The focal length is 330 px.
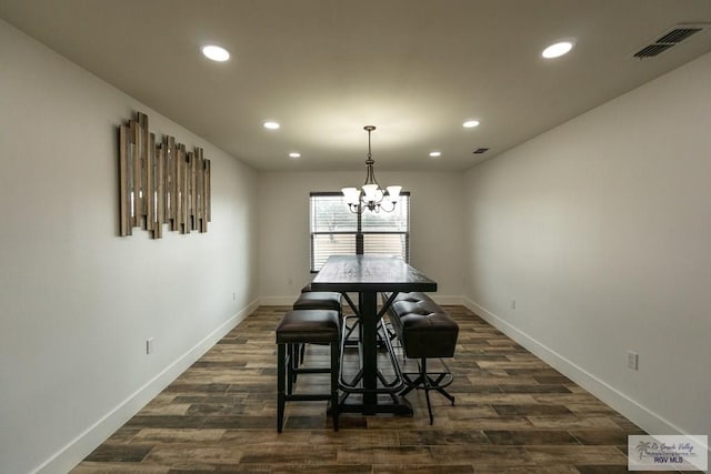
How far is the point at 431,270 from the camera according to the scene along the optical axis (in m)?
5.70

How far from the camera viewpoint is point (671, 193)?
2062mm

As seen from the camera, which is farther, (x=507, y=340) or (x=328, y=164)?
(x=328, y=164)

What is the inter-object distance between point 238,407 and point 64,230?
166cm

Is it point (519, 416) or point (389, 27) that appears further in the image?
point (519, 416)

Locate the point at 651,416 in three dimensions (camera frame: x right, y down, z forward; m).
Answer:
(1.95, 1.19, 2.19)

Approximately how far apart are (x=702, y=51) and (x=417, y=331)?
228 centimetres

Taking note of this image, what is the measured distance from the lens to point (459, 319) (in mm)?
4910

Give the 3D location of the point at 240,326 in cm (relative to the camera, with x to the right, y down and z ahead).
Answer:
(-157, 123, 453)

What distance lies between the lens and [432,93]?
2363mm

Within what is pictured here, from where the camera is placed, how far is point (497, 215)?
4.46m

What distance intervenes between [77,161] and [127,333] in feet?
3.98

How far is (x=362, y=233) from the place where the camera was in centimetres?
561

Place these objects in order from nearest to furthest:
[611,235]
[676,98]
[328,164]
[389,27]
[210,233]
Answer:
[389,27] → [676,98] → [611,235] → [210,233] → [328,164]

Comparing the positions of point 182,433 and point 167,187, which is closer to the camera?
point 182,433

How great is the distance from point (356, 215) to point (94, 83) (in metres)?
4.00

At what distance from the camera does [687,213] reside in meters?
1.97

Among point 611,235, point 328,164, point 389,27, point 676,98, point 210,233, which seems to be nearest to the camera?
point 389,27

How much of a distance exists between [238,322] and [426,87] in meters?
3.90

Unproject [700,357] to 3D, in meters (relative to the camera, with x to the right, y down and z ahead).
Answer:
(1.99, 0.70, 1.91)

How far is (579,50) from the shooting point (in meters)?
1.79

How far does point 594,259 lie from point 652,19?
1.76 meters

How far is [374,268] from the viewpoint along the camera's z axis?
3025 millimetres
